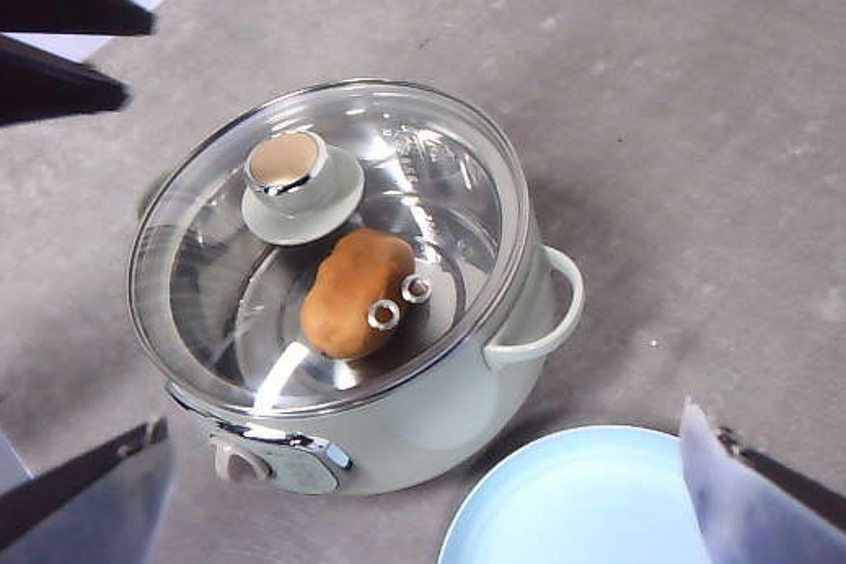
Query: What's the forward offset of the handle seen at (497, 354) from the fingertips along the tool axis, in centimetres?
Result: 22.2
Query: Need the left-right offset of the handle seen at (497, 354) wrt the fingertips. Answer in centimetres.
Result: 3.4 right
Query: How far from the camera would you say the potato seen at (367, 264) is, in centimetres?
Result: 44.6
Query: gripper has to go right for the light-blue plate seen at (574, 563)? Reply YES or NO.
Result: YES
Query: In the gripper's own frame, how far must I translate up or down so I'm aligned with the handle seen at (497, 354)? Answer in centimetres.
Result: 9.1 down
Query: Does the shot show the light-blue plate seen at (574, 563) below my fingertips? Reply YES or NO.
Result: YES
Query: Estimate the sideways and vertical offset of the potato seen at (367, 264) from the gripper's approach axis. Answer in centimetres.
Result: 3.9 left, then 7.1 down
